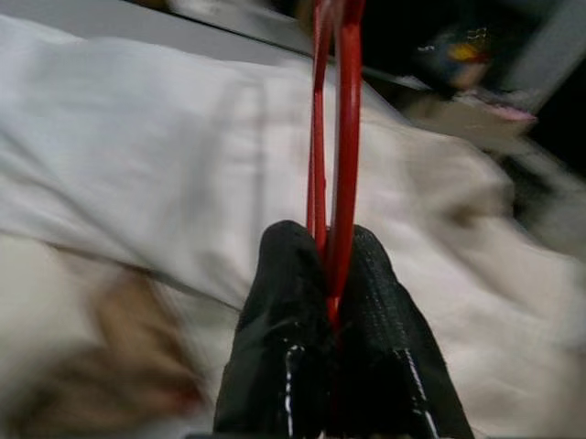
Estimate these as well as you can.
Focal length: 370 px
Can you tell me whether the spot at pixel column 466, row 81 or the spot at pixel column 211, row 258 is closer to the camera? Answer: The spot at pixel column 211, row 258.
The spot at pixel column 274, row 91 — depth, in inches? Answer: 11.7 inches.
how far away is the spot at pixel column 113, row 342 from the camera in this shot
In inches, please. Answer: 7.5 inches.
What is the depth value of the spot at pixel column 404, row 159, in inches? Answer: 14.1 inches.
Depth check: which is nearer the camera, the spot at pixel column 228, row 92 or the spot at pixel column 337, row 265? Answer: The spot at pixel column 337, row 265.
What's the straight distance from the spot at pixel column 211, row 258 over to the spot at pixel column 113, row 342, in inches? Answer: 2.6 inches.
